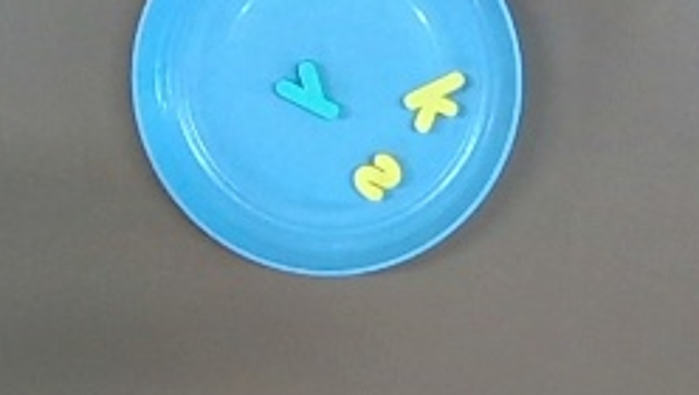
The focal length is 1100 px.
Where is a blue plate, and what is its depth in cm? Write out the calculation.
Location: (255, 21)
Endpoints: (131, 80), (522, 80)
Size in pixels = 522 − 131 = 391 px
True size ≈ 19.8 cm
Distance from the camera = focal length × true size ÷ size in pixels = 1100 × 19.8 ÷ 391 = 55.7 cm
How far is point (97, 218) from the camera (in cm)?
58.9
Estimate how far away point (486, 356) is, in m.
0.60
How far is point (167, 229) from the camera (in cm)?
59.0
